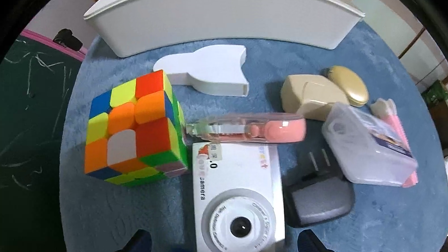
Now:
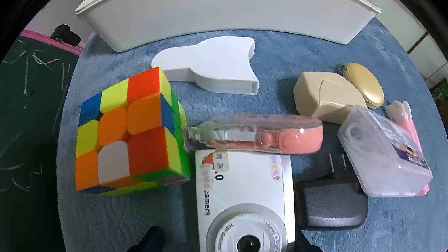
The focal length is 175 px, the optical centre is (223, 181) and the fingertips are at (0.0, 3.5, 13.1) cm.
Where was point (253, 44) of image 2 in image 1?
[244, 51]
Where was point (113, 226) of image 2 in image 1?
[114, 216]
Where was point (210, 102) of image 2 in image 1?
[205, 104]
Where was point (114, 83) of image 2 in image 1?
[121, 83]
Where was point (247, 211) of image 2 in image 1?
[239, 195]
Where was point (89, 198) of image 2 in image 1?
[91, 190]
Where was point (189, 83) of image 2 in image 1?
[187, 87]
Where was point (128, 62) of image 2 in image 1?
[130, 67]
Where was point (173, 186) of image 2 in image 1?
[171, 176]
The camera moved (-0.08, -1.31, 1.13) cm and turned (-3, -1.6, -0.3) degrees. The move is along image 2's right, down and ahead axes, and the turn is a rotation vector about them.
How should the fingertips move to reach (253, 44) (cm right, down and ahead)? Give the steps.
Match in image 1: (244, 51)
Lens distortion: too large to triangulate
Estimated depth: about 11.1 cm
Right of the camera: about 2.5 cm
Down from the camera: about -11.3 cm
Offset = (right, down, depth) - fingertips = (2.5, -11.3, 11.1) - (0.0, 3.5, 13.1) = (2.5, -14.8, -2.0) cm
Would the fingertips close on that exact spot? no
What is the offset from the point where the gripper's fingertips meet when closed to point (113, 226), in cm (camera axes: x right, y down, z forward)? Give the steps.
Match in image 1: (114, 216)
Lens distortion: too large to triangulate
Estimated depth: about 11.2 cm
Right of the camera: about -8.4 cm
Down from the camera: about 3.5 cm
Offset = (right, down, depth) - fingertips = (-8.4, 3.5, 11.2) - (0.0, 3.5, 13.1) = (-8.4, 0.0, -1.9) cm
Would the fingertips close on that exact spot? no
